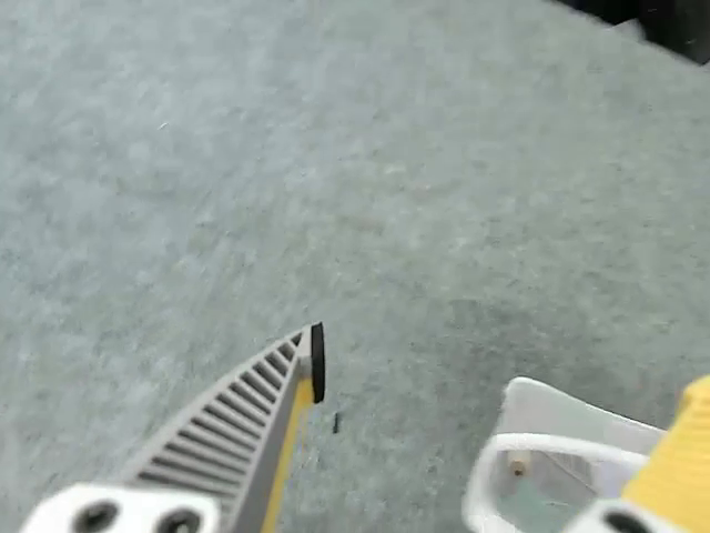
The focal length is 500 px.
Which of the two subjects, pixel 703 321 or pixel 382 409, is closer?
pixel 382 409

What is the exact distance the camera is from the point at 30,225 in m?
0.317

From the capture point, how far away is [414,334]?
1.163 feet

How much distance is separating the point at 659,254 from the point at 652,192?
2.21 inches

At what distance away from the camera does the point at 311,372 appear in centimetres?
12.3

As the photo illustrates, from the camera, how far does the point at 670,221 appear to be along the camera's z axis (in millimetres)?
433

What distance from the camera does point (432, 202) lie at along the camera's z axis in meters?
0.386

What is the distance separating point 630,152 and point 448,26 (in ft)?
0.631

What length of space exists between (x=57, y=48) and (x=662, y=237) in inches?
19.29

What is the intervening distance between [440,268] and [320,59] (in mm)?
187

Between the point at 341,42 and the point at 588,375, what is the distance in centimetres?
31.8

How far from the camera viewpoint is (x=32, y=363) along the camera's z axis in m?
0.296

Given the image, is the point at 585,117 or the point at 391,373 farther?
the point at 585,117

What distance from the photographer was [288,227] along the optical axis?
354mm

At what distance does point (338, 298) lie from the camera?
349 millimetres

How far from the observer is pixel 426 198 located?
15.19 inches

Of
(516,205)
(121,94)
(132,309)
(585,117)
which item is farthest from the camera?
(585,117)

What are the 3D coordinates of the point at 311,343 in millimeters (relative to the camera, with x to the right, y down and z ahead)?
(-8, 21, 126)

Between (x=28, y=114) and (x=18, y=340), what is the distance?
0.149 metres

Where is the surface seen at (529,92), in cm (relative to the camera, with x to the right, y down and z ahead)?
(16.0, -14.3, 43.4)

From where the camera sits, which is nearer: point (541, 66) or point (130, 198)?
point (130, 198)

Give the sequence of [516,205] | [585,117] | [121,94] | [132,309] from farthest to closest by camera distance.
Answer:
[585,117]
[516,205]
[121,94]
[132,309]

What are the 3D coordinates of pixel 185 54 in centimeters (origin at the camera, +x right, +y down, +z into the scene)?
(-11.5, -15.0, 37.1)
